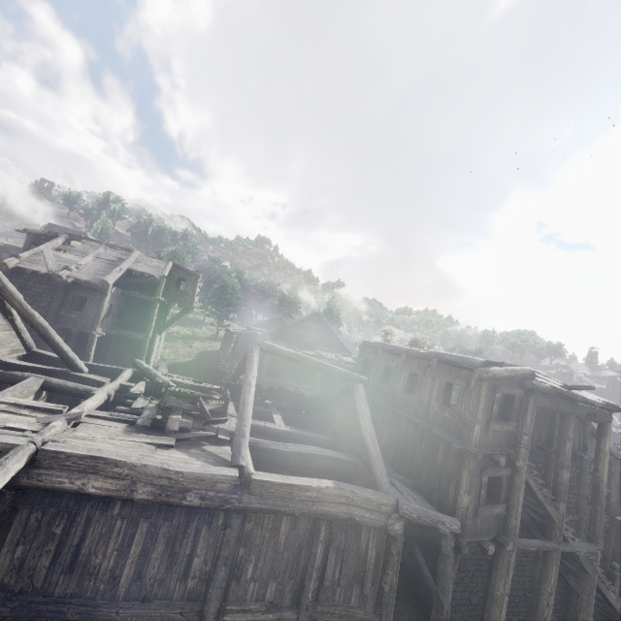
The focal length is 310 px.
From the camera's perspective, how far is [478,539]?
33.3 feet

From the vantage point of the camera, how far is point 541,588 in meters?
11.3

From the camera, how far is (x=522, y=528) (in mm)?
13781

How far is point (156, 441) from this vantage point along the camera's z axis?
8.55 m

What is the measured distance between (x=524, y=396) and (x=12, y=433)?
49.5 ft

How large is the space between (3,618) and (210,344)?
33.7 metres

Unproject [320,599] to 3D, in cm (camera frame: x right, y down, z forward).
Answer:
(27, 768, 827)

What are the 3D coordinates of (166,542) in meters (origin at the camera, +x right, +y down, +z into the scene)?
(-3.39, 5.46, 7.30)

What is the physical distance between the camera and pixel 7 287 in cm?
1059

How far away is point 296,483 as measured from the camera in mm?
8250

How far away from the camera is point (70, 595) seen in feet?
21.9

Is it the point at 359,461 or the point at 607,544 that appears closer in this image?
the point at 359,461

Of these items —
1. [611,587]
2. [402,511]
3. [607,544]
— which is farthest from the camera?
[607,544]

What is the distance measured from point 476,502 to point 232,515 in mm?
8145

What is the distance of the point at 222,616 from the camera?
7461mm

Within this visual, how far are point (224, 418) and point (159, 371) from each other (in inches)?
361

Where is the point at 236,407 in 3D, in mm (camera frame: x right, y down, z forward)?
(-3377, 4392, 14125)

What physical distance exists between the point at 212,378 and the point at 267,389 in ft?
48.1

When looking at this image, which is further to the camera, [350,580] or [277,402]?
[277,402]

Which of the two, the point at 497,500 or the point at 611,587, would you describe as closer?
the point at 497,500

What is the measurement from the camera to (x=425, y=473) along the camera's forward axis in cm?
1189

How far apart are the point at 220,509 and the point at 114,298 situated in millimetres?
17887

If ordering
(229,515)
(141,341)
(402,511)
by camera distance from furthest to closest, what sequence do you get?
(141,341)
(402,511)
(229,515)
